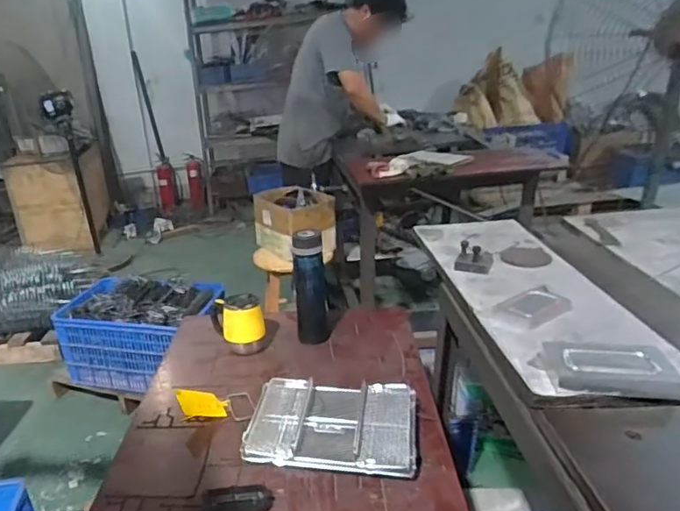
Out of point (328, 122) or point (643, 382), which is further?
point (328, 122)

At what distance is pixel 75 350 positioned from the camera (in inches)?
78.18

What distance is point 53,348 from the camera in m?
2.341

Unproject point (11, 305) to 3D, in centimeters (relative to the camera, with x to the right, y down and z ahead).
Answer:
(-164.2, 24.2, 244.2)

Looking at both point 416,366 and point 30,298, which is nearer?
point 416,366

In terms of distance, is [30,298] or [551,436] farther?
[30,298]

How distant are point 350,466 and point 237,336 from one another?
1.658 ft

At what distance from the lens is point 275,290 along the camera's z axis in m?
1.950

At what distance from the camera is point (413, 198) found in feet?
8.445

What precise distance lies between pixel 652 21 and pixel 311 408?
5.507ft

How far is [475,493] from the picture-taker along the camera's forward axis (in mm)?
1450

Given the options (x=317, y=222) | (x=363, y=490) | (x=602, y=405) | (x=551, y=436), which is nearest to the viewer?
(x=551, y=436)

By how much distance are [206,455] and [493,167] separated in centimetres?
133.3

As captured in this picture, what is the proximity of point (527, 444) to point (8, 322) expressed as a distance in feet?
8.176

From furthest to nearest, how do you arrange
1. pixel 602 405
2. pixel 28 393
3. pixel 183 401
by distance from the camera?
1. pixel 28 393
2. pixel 183 401
3. pixel 602 405

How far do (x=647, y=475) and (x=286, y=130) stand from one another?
2.278m

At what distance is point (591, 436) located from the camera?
677mm

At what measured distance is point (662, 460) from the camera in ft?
2.155

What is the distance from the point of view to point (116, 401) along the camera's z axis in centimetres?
203.1

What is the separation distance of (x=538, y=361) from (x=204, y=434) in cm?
63.1

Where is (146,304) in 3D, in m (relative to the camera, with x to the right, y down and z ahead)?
(-0.761, 0.192, 2.008)

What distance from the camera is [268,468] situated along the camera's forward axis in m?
0.958

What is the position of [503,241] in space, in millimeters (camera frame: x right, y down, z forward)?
(345, -21, 1287)
